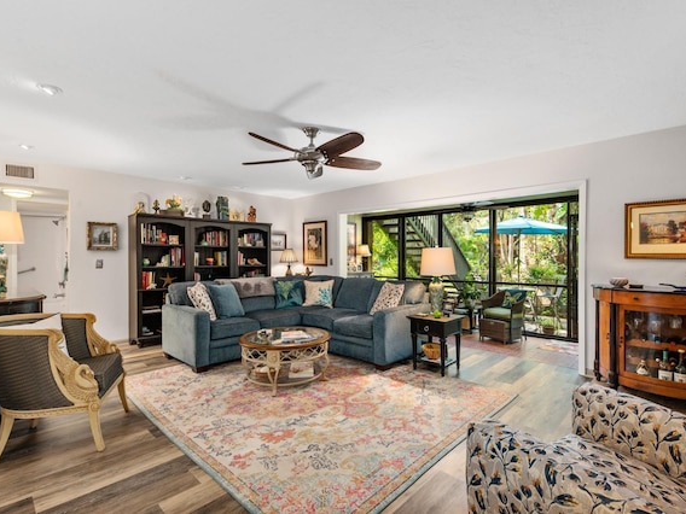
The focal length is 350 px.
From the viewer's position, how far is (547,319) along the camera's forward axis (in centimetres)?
570

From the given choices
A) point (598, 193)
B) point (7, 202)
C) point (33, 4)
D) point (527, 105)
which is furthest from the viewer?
point (7, 202)

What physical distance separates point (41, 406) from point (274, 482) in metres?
1.61

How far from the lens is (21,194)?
4.73 metres

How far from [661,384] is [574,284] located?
8.66 feet

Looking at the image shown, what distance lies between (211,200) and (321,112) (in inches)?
156

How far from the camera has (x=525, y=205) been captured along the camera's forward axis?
227 inches

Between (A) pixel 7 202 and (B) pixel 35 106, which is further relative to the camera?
(A) pixel 7 202

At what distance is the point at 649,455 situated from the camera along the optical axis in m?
1.36

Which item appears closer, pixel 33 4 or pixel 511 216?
pixel 33 4

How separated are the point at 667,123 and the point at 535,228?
8.44 feet

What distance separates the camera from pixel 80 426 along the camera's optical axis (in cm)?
275

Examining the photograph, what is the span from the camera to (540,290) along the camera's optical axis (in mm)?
5794

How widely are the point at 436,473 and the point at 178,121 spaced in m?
3.43

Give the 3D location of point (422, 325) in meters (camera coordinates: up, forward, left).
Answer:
(-0.75, 3.87, -0.88)

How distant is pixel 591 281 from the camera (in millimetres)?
3650

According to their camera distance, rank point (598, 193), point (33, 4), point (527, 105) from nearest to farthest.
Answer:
point (33, 4), point (527, 105), point (598, 193)

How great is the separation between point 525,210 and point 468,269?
147cm

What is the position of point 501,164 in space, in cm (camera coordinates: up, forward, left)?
(115, 432, -198)

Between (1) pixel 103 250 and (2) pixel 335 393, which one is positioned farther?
(1) pixel 103 250

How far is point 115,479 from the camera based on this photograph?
6.84ft

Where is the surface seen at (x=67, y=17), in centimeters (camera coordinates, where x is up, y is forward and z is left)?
(122, 185, 140)

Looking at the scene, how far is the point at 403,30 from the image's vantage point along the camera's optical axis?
1.91m
